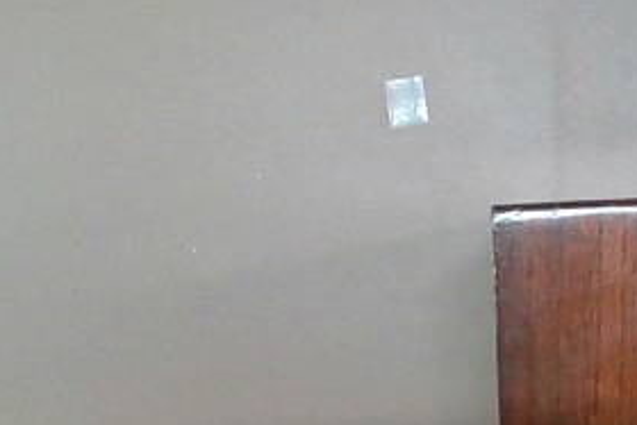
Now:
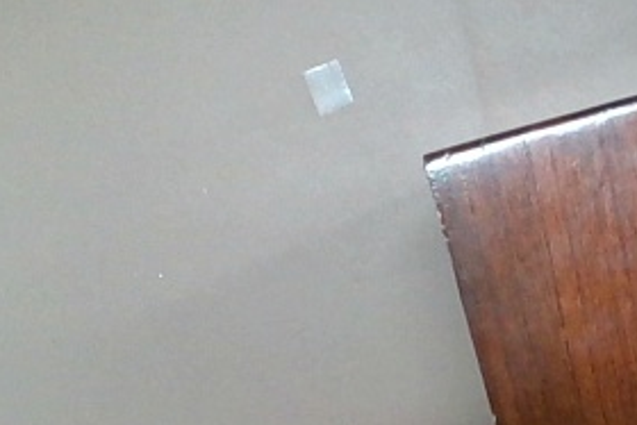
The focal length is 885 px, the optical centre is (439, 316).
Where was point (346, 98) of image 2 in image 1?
[421, 117]
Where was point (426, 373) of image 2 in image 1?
[438, 409]
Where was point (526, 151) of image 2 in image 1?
[599, 226]
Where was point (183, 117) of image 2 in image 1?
[254, 98]
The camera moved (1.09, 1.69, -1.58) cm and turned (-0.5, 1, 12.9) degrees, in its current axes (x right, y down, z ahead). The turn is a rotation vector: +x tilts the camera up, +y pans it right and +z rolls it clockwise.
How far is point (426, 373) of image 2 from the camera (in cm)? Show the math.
Same point in image 1: (438, 409)
Lens distortion: small
Without the rotation = (438, 409) rotated by (0.5, -1, -12.9) degrees = (443, 401)
Shift in y = 401 - 373 = 28 px
Pixels from centre = 401 - 316 = 85 px
Depth = (focal length × move down - pixels from centre × move ahead) / shift = (885 × 1.69 - 85 × (-1.58)) / 28 = (1495.65 - (-134.3)) / 28 = 1629.95 / 28 = 58.2 cm
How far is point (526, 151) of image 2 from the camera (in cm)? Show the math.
Same point in image 1: (599, 226)
Lens distortion: small
Without the rotation = (599, 226) rotated by (0.5, -1, -12.9) degrees = (558, 187)
Shift in y = 187 - 151 = 36 px
Pixels from centre = 187 - 316 = -129 px
Depth = (focal length × move down - pixels from centre × move ahead) / shift = (885 × 1.69 - (-129) × (-1.58)) / 36 = (1495.65 - 203.82) / 36 = 1291.83 / 36 = 35.9 cm
